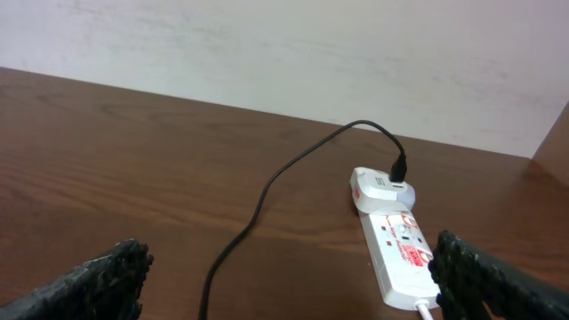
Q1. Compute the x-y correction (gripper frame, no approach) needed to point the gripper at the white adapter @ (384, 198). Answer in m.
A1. 0.118 m to the right / 0.111 m down

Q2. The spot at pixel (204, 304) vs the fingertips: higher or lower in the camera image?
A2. lower

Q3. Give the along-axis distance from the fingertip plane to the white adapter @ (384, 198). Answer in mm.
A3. 215 mm

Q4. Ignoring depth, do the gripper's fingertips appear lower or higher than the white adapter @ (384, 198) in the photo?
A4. lower

